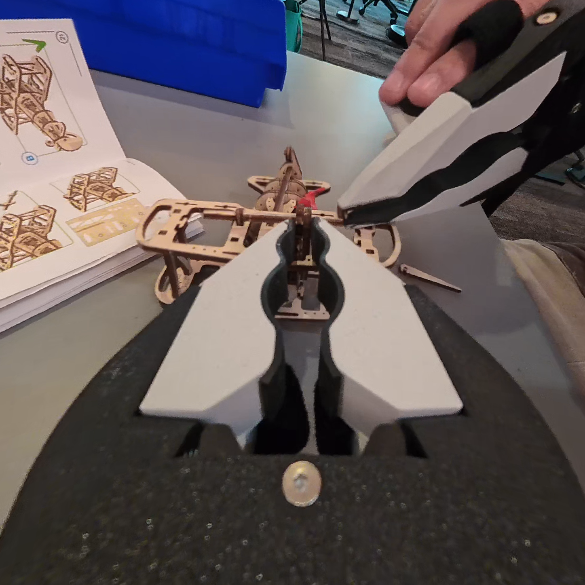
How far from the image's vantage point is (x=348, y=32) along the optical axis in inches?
104.73

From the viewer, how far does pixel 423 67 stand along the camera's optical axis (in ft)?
0.434

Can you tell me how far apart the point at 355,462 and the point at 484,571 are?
2.0cm

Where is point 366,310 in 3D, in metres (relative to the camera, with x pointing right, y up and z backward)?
(0.020, -0.004, -0.088)

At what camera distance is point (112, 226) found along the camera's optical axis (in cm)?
19.1

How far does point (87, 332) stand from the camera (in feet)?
0.567

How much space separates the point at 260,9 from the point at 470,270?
28.7cm

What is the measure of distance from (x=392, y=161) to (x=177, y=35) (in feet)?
0.881

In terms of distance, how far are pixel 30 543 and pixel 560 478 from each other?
0.270 feet

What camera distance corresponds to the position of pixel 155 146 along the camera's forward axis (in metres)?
0.262

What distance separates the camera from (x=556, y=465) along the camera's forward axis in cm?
5.7

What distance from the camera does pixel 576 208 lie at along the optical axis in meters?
1.869

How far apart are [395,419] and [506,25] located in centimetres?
15.1

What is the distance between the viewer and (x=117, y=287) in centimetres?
18.9

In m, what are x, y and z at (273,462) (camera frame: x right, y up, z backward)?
(-0.003, -0.026, -0.056)

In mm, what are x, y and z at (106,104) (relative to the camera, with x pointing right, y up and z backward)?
(-162, 168, -277)

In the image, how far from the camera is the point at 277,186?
7.38 inches
